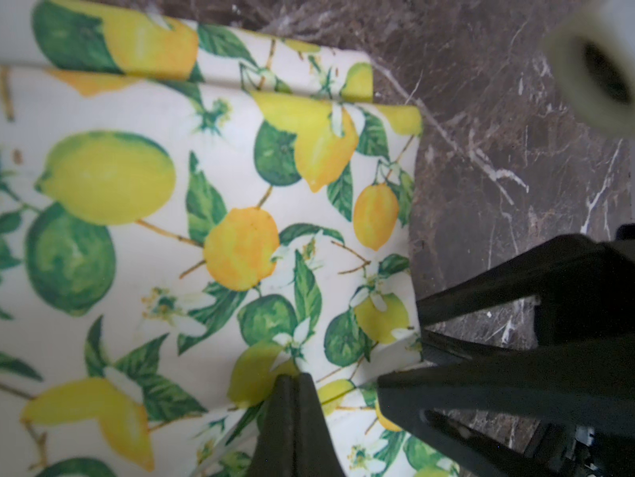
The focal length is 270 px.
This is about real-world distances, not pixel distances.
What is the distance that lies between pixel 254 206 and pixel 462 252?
0.140m

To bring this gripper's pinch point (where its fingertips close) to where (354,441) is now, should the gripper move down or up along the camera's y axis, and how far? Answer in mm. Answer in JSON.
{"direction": "down", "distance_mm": 23}

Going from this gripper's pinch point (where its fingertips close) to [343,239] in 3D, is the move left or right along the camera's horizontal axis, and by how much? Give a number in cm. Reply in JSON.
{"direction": "right", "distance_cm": 1.8}

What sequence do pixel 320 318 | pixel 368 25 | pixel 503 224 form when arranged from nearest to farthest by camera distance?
1. pixel 320 318
2. pixel 368 25
3. pixel 503 224

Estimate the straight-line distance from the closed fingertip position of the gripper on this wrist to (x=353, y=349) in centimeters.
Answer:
2.7

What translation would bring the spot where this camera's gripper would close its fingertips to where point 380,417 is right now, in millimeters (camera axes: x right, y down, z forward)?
(34, 18, 16)

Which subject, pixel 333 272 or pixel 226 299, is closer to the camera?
pixel 226 299

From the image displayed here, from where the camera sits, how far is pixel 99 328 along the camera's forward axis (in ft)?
0.200

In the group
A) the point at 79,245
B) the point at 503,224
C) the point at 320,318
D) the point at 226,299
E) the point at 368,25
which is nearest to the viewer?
the point at 79,245

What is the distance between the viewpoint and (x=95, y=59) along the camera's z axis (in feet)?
0.193

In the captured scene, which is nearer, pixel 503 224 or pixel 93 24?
pixel 93 24

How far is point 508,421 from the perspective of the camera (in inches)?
8.46

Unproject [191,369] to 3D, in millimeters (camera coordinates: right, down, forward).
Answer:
(-36, 35, 73)

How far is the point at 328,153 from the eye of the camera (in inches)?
3.45

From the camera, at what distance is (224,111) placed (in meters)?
0.067

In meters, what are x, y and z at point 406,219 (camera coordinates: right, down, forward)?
(0.036, -0.007, 0.115)

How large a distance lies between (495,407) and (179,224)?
0.098 meters

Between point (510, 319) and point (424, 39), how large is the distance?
18.4 centimetres

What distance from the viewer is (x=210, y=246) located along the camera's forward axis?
7.2 centimetres

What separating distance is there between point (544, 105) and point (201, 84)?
263 mm

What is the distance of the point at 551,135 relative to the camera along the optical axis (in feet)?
0.764

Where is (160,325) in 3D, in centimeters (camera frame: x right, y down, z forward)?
(-4.2, 2.2, 6.8)

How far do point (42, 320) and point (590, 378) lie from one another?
0.126 metres

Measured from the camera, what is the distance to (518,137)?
0.659 feet

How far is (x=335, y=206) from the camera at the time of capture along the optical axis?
0.311 feet

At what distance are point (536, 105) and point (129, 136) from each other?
0.875 ft
